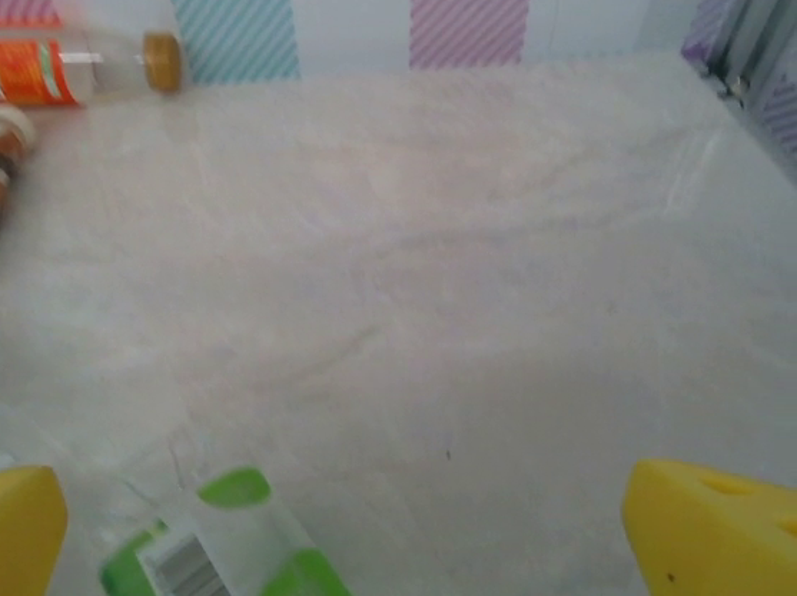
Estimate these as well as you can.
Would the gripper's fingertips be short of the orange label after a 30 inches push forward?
no
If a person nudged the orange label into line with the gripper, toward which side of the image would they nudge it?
right
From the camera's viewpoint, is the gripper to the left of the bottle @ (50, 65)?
no
